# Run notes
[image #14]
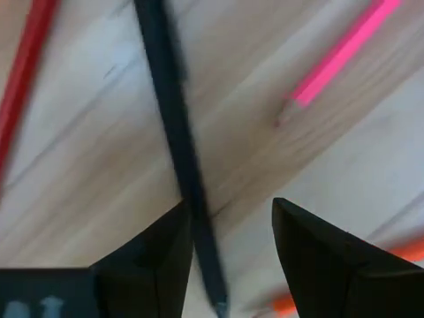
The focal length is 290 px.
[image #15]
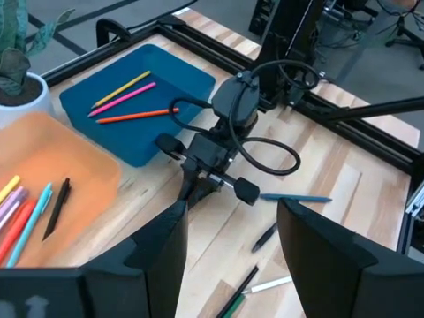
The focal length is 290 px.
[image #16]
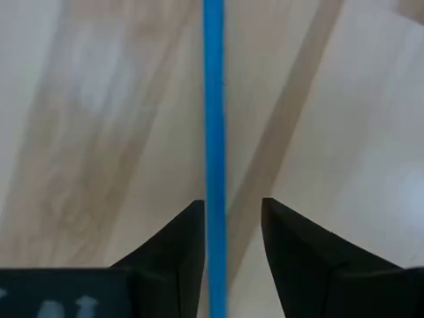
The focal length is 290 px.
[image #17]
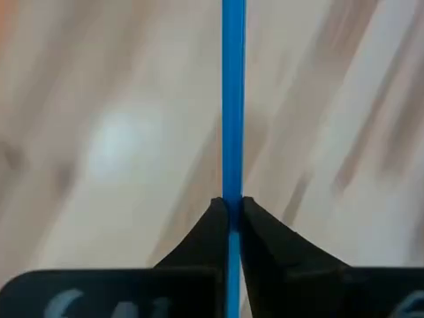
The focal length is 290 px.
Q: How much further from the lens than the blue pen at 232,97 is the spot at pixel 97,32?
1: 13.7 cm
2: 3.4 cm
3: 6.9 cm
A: 1: 13.7 cm
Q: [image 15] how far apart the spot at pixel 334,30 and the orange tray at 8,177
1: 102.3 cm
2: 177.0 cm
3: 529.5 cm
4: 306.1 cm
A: 4: 306.1 cm
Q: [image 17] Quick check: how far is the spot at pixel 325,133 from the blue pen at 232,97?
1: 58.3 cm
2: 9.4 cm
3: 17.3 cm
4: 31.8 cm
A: 3: 17.3 cm
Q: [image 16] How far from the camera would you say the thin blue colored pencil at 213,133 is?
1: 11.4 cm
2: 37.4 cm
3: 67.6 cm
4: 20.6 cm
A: 1: 11.4 cm
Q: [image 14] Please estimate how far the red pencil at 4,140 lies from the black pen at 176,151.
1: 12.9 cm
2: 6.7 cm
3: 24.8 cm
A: 2: 6.7 cm
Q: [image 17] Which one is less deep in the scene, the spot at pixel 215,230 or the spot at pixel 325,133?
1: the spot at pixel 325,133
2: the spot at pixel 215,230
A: 2: the spot at pixel 215,230
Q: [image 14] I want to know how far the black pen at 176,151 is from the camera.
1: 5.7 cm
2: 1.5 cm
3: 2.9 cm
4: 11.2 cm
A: 4: 11.2 cm
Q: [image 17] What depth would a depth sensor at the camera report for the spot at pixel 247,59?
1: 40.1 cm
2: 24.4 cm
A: 2: 24.4 cm
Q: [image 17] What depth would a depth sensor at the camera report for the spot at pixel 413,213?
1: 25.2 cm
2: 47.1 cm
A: 1: 25.2 cm
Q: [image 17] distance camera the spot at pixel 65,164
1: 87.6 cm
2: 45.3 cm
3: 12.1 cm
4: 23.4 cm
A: 4: 23.4 cm
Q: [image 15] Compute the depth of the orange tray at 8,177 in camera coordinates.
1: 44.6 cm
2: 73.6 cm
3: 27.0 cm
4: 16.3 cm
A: 1: 44.6 cm
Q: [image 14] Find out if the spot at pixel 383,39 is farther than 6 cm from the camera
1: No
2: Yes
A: 2: Yes
